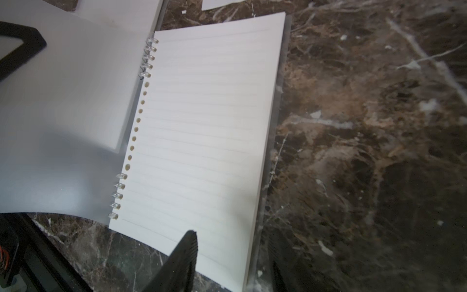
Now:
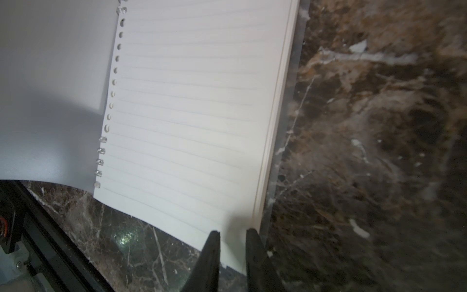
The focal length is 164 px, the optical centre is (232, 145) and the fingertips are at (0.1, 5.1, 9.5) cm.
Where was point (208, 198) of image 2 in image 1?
[210, 226]
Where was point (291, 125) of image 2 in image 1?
[273, 167]
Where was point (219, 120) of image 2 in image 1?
[219, 162]
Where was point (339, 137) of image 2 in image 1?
[307, 177]
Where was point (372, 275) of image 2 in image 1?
[337, 286]
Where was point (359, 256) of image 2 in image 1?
[327, 270]
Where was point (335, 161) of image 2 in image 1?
[305, 195]
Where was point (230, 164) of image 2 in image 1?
[228, 198]
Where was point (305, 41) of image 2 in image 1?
[281, 107]
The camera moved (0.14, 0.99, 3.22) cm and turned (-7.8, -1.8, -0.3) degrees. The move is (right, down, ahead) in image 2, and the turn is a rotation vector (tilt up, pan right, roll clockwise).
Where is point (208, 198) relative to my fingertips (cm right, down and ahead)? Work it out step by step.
Same point in image 1: (210, 226)
Lens distortion: small
Corrected for the turn = (210, 226) rotated by (7.8, 1.8, 0.3) degrees = (216, 199)
Shift in x = 216 - 208 = 8 px, too small to triangulate
Depth by eye ~ 11.1 cm
Right of the camera ~ -1.6 cm
Down from the camera ~ 3.3 cm
From the fingertips = (right, down, depth) - fingertips = (-1.6, 3.3, 11.1) - (0.1, 5.1, 9.5) = (-1.7, -1.8, 1.6) cm
Would closing now pinch that exact spot? no
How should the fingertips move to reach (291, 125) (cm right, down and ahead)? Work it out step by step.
Same point in image 1: (273, 167)
Lens distortion: small, but non-square pixels can throw off triangulation
Depth by eye ~ 9.5 cm
Right of the camera = (x - centre x) * depth / focal length = (291 - 232) * 9.5 / 164 = 3.4 cm
Down from the camera = (y - centre y) * depth / focal length = (125 - 145) * 9.5 / 164 = -1.2 cm
From the fingertips = (right, down, depth) - fingertips = (3.4, -1.2, 9.5) - (0.1, 5.1, 9.5) = (3.3, -6.3, 0.0) cm
Would closing now pinch that exact spot? no
